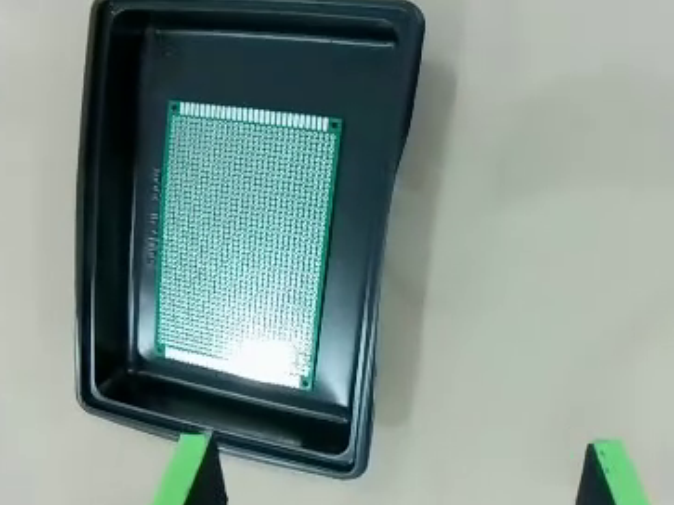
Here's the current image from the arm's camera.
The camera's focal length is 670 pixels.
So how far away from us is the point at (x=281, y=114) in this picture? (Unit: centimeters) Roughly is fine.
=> about 27 cm
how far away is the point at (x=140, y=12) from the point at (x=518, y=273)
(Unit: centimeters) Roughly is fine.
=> about 19 cm
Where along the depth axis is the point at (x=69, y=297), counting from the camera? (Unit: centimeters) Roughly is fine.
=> about 32 cm
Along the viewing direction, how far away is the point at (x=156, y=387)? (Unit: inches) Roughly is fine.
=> about 12 in
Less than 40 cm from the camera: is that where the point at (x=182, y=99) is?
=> yes
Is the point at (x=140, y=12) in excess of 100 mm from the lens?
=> yes
